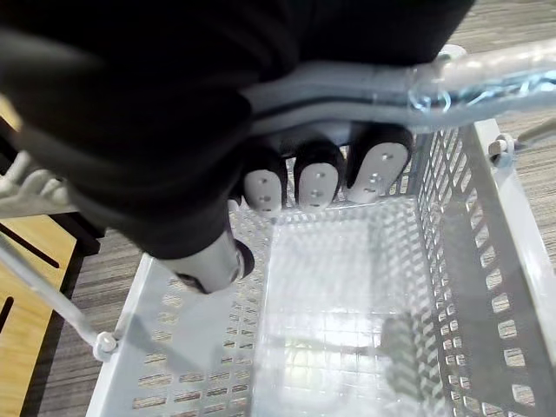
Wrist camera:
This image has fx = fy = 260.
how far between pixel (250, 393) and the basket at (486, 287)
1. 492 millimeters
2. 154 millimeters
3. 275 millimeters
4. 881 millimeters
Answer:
3
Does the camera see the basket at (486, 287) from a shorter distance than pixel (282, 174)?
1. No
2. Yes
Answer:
1
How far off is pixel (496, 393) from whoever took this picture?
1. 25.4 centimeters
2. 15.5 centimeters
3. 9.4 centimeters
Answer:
2
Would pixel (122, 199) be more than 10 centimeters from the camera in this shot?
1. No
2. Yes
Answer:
1
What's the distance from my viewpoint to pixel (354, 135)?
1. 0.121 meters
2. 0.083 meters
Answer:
2
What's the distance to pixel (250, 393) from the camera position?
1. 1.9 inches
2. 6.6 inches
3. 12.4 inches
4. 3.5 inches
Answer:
3
